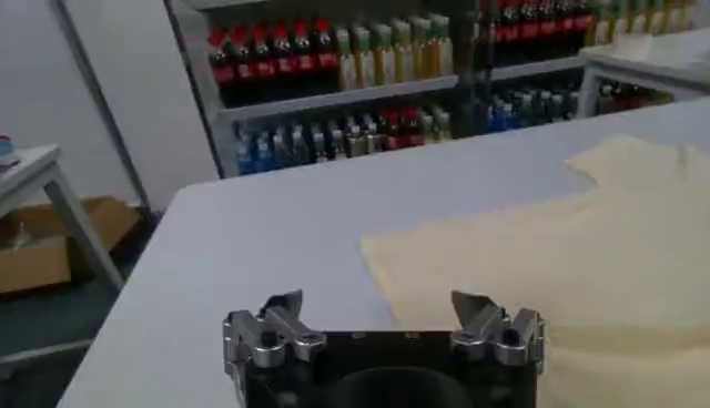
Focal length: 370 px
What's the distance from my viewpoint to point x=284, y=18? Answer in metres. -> About 1.469 m.
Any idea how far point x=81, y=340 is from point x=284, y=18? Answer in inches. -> About 56.9 in.
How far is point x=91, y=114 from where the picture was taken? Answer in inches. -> About 70.7 in.
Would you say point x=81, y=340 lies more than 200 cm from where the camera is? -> No.
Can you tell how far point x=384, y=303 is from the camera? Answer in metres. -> About 0.351 m.
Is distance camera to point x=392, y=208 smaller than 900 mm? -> Yes.
